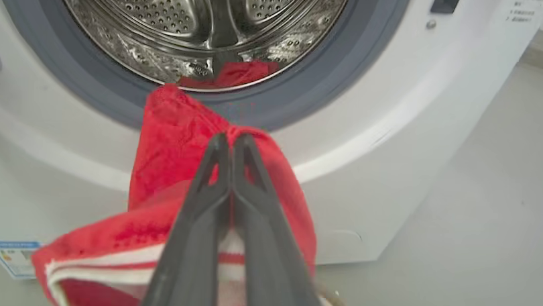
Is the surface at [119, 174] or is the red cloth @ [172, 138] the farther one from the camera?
the surface at [119, 174]
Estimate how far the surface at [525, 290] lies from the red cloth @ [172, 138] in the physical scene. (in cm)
about 70.4 centimeters
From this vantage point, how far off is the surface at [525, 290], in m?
about 0.657 meters
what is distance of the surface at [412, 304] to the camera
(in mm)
about 607 millimeters
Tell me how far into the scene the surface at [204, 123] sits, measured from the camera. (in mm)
about 332 millimeters
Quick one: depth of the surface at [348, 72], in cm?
about 33.6 centimeters
